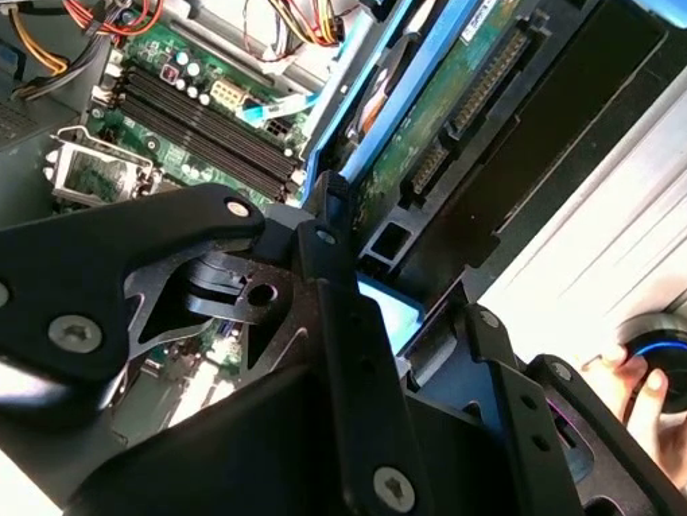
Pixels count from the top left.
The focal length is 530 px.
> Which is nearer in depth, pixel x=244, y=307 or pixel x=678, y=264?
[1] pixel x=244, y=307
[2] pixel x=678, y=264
1
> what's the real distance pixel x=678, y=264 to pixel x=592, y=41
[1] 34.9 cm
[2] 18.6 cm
1
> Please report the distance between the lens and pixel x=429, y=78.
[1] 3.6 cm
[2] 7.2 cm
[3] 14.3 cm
3
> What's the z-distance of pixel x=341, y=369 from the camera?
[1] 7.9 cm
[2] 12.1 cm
1
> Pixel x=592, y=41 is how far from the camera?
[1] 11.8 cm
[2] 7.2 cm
1
